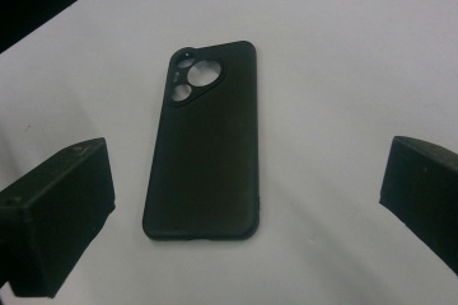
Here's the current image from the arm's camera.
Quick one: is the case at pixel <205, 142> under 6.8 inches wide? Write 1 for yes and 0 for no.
1
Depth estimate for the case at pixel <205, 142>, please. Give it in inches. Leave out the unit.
7.8
